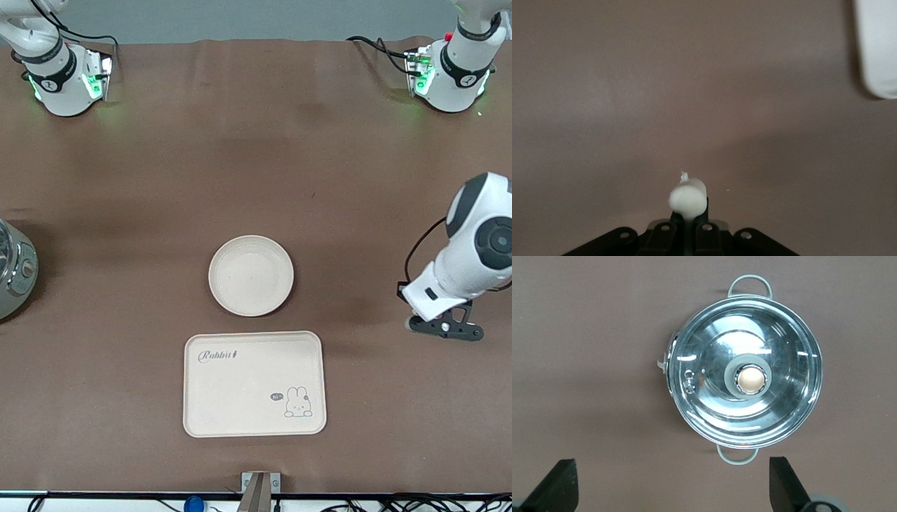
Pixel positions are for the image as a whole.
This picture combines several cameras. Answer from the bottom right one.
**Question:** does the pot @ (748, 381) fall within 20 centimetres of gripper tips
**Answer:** No

